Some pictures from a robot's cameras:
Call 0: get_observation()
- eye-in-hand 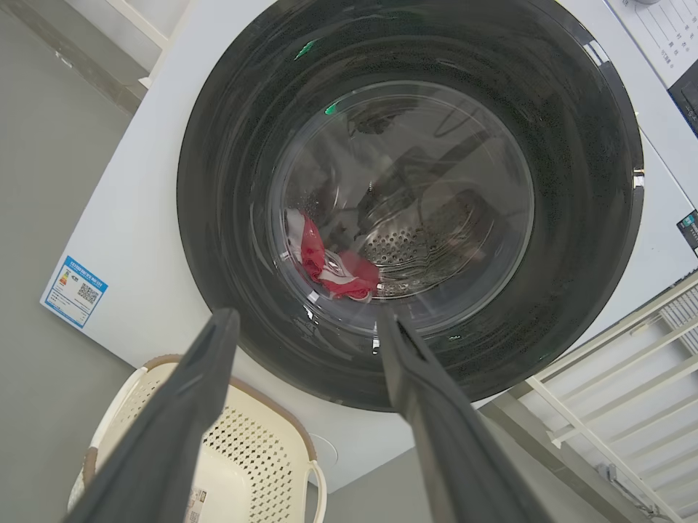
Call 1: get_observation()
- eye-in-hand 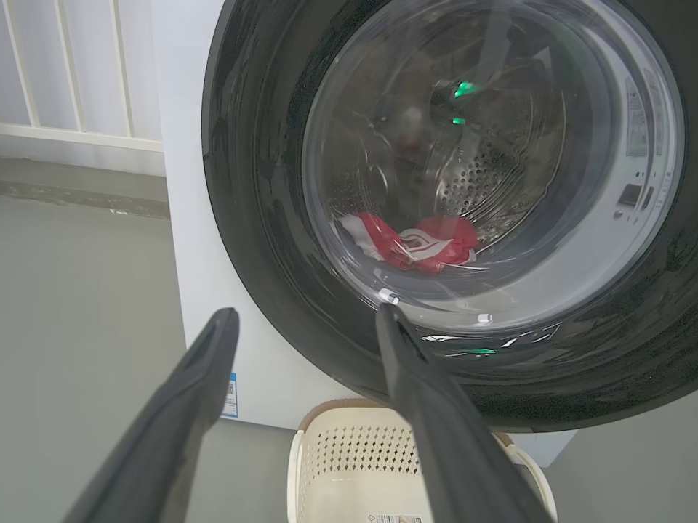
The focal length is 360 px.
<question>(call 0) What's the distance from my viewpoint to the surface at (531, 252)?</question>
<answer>14.7 inches.</answer>
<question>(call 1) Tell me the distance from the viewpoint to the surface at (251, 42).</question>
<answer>9.7 inches.</answer>
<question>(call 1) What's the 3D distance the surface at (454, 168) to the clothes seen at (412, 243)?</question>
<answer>3.7 inches.</answer>
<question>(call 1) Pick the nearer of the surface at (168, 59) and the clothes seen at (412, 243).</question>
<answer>The surface at (168, 59).</answer>
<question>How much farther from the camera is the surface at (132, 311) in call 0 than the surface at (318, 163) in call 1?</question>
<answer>3.7 inches.</answer>
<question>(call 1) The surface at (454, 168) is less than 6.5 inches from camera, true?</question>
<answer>No.</answer>
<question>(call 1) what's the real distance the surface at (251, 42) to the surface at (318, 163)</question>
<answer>4.7 inches.</answer>
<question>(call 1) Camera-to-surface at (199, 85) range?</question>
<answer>10.7 inches.</answer>
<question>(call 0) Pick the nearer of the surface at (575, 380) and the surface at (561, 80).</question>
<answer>The surface at (561, 80).</answer>
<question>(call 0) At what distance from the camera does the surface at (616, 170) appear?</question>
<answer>12.5 inches.</answer>
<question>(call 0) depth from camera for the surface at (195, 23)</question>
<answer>10.9 inches.</answer>
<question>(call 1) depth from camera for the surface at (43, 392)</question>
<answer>19.1 inches.</answer>
